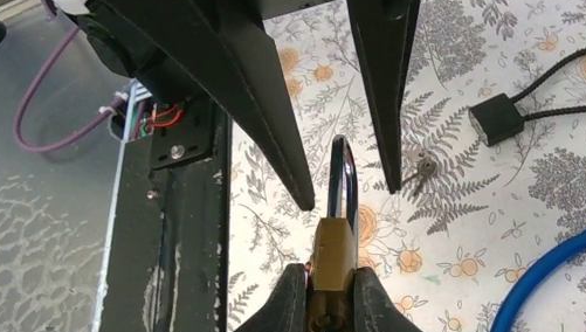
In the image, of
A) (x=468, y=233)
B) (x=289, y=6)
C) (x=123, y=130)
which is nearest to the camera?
(x=289, y=6)

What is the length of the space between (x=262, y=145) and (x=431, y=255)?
228mm

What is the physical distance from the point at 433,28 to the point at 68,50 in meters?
0.496

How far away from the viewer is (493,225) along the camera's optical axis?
357 mm

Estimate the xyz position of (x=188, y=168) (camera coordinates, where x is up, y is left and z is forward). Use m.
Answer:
(-0.004, 0.102, 0.514)

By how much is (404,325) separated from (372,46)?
3.50 inches

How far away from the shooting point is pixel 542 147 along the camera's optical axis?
1.222 feet

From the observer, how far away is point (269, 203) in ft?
1.481

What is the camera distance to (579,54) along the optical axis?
1.309ft

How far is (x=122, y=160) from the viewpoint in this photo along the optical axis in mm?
559

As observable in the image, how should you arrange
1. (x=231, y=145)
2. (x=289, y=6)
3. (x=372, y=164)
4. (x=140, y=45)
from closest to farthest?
(x=289, y=6) → (x=372, y=164) → (x=140, y=45) → (x=231, y=145)

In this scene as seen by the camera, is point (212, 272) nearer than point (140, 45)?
Yes

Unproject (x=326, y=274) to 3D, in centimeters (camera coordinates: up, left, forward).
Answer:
(-2.7, -0.9, 12.4)

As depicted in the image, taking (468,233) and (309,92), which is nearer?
(468,233)

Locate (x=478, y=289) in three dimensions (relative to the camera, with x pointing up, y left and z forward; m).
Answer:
(-0.086, -0.130, 0.337)

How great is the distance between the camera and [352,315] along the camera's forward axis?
0.119 meters

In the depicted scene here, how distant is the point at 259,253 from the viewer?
42.8 centimetres

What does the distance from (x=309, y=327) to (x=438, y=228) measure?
0.905 feet

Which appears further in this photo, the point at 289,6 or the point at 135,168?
the point at 135,168

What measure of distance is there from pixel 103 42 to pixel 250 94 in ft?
1.126

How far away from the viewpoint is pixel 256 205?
1.497 feet

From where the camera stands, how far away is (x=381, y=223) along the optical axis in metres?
0.395

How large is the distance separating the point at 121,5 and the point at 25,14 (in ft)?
2.661
